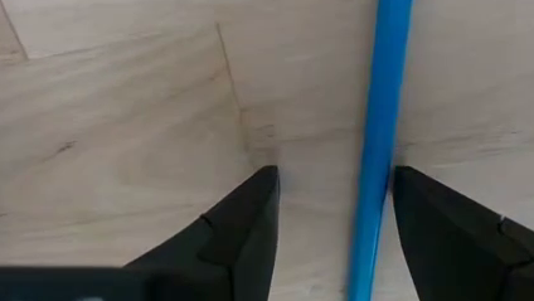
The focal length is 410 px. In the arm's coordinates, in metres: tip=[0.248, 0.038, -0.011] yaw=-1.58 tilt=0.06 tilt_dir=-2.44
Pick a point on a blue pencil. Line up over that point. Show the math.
Blue pencil: at (384, 110)
Going straight down, the gripper lands at: (336, 180)
Gap right in the image ≈ 0.011 m
Gap up in the image ≈ 0.022 m
Image right, in the arm's axes = (cos(yaw), sin(yaw)) = (cos(-1.58), sin(-1.58)) = (-0.009, -1.000)
Image up, in the arm's axes = (-sin(yaw), cos(yaw)) = (1.000, -0.009)
Move = gap right · image right + gap up · image up = 0.011 · (-0.009, -1.000) + 0.022 · (1.000, -0.009) = (0.022, -0.011) m
Target = tip + move = (0.248, 0.038) + (0.022, -0.011) = (0.270, 0.027) m
Length of the move = √(0.022² + (-0.011)²) = 0.025 m
Lined up before the move (within 0.02 m)? 0.025 ≥ 0.02, so no
